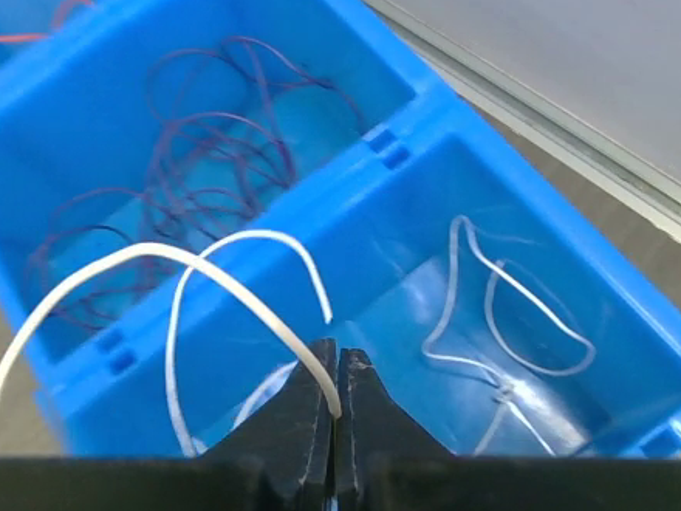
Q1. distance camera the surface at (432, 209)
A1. Estimated at 11.3 in.

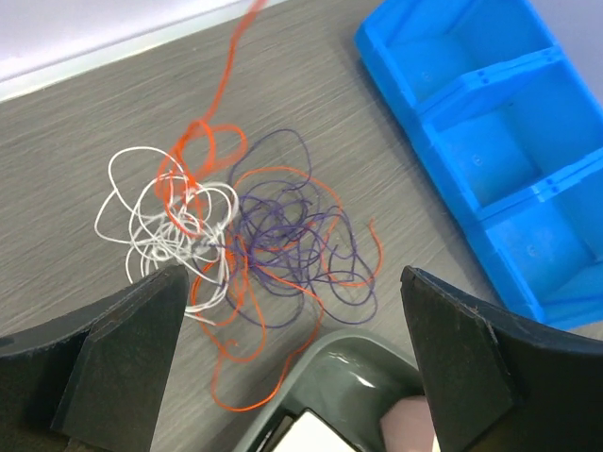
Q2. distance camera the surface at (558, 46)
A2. Estimated at 20.0 in.

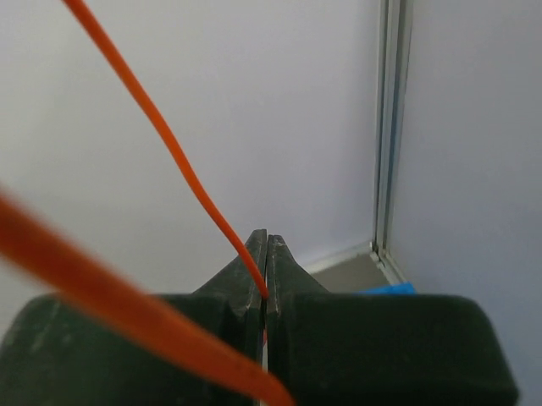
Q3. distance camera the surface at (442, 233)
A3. Estimated at 20.7 in.

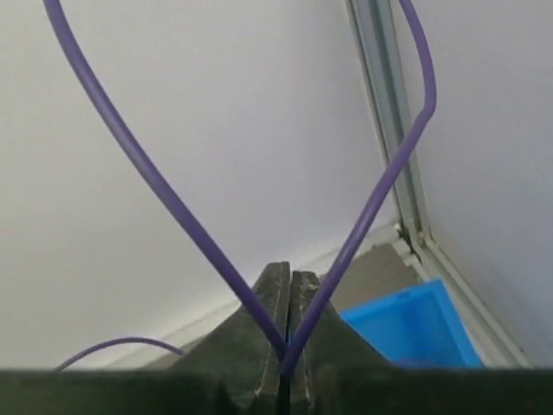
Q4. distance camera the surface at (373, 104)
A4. Estimated at 22.9 in.

